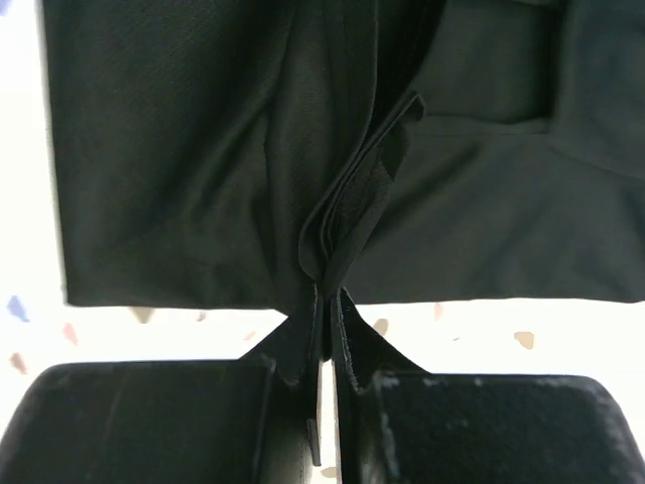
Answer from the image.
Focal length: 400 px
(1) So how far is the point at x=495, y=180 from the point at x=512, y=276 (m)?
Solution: 0.06
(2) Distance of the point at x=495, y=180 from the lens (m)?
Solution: 0.20
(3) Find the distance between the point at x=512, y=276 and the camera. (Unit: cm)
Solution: 23
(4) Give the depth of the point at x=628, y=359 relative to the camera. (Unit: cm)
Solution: 28
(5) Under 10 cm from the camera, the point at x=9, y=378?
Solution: no
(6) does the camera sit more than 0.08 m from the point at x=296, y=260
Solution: yes
